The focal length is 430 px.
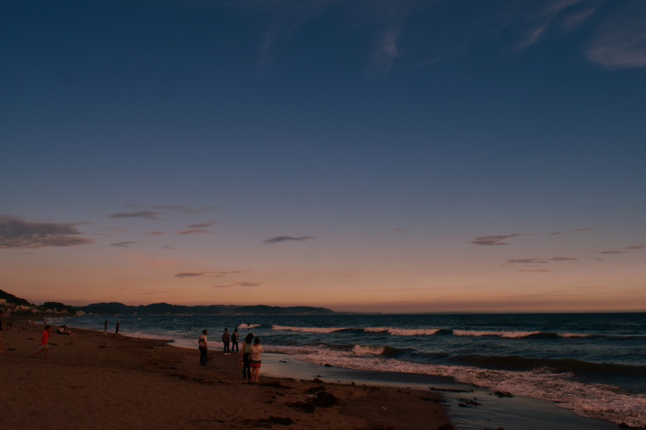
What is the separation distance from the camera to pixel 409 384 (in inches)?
770

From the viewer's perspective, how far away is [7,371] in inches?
563

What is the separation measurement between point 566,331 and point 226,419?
63.4m

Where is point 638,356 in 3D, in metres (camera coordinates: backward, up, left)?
(-26.98, -8.88, -19.75)

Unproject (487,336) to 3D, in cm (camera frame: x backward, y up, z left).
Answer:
(-5256, -1483, -2014)

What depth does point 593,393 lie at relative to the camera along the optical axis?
57.4 ft

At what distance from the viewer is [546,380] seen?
20500 mm

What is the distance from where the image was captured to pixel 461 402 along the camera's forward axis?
1540 centimetres

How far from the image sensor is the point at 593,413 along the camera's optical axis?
1417cm

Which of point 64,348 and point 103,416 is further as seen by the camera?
point 64,348

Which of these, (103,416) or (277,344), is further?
(277,344)

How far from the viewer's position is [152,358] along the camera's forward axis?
80.5 feet

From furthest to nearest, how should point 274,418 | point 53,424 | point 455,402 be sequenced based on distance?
point 455,402
point 274,418
point 53,424

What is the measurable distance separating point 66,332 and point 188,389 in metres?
30.2

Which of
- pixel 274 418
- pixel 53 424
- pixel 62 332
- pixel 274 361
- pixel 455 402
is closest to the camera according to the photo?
pixel 53 424

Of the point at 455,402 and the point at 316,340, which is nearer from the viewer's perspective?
the point at 455,402

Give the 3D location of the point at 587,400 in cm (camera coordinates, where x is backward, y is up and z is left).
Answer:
(-1628, -700, -1001)

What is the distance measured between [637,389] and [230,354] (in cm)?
2332

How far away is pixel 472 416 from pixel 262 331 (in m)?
65.1

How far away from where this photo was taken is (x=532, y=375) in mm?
22188

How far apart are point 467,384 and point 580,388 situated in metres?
4.60

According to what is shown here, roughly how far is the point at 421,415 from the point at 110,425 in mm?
8692

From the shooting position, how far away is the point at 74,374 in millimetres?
15031
